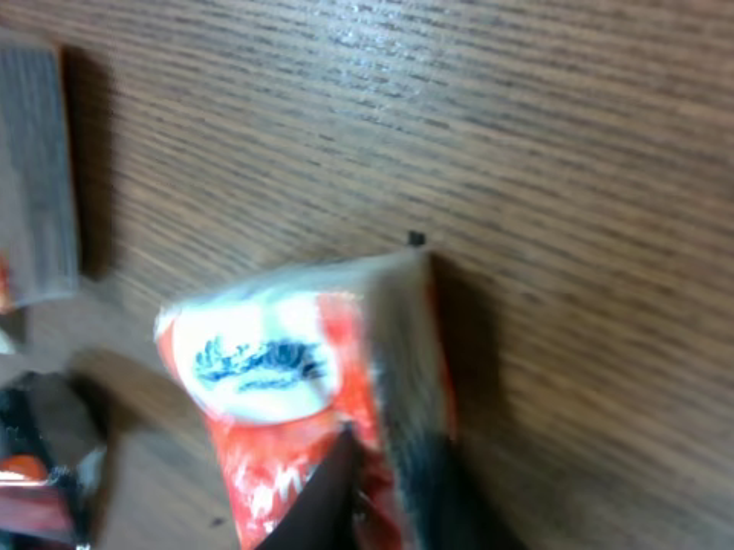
### Who is nearer to the camera, the spot at (109, 202) or the spot at (92, 346)?
The spot at (109, 202) is closer to the camera.

### For the spot at (54, 350) and the spot at (158, 321), how much farther from the camera is the first in centimeters?
About 4.1 centimetres.

### how far away is the spot at (123, 353) from the camera in this shot
In centimeters, please.
I'd estimate 16.5 centimetres.

### Say the depth of the spot at (383, 188). In centimeters, please.
9.7 centimetres from the camera.

### How far is the spot at (329, 373) from where the picture was taken in centimeters?
About 8.4 centimetres from the camera.

